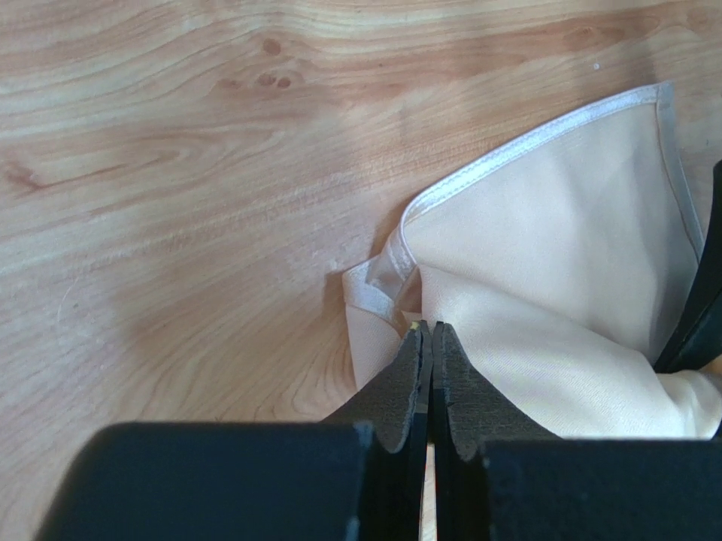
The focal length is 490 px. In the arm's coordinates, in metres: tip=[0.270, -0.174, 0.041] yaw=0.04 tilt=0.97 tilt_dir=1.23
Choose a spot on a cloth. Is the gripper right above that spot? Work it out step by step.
Cloth: at (539, 254)
Where the gripper would land: (393, 327)
Gap right in the image ~ 0.069 m
Gap up in the image ~ 0.028 m
Image right, in the arm's axes = (cos(yaw), sin(yaw)) = (cos(0.04), sin(0.04)) = (0.999, 0.040)
Image up, in the arm's axes = (-sin(yaw), cos(yaw)) = (-0.040, 0.999)
Move = gap right * image right + gap up * image up = 0.069 * (0.999, 0.040) + 0.028 * (-0.040, 0.999) = (0.068, 0.031) m
New position = tip + move = (0.270, -0.174) + (0.068, 0.031) = (0.338, -0.143) m
Distance to move = sqrt(0.068**2 + 0.031**2) = 0.075 m
Lined up (within 0.02 m)? 0.075 >= 0.02, so no
